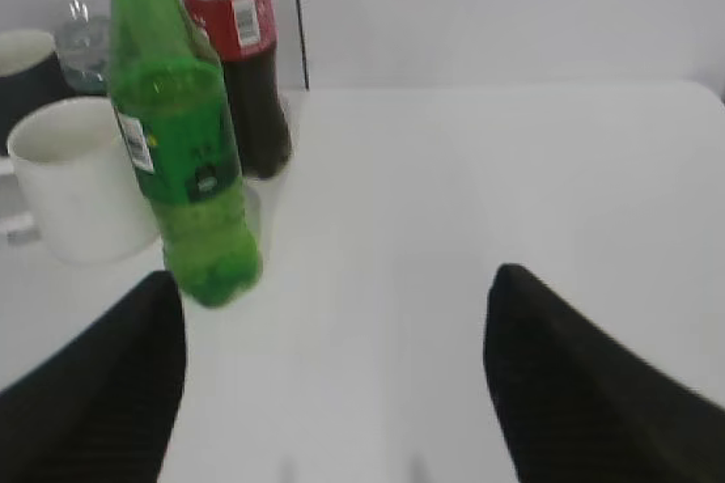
Seen from the wrist camera, if a straight sideways move brings the gripper against the bottle @ [165, 71], which side of the bottle @ [165, 71], left or right, gets touched?
Right
Scanning the image like a line of Arabic text, which would you come to first, the handle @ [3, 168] or the bottle @ [165, 71]?
The bottle
When the gripper slides sideways to push the handle, which side of the gripper leads, left or right, from the camera's view?
Left
Treating the image as a 2D array with row 0 at the bottom, is the handle in a higher-numbered row than the bottle @ [165, 71]?
No
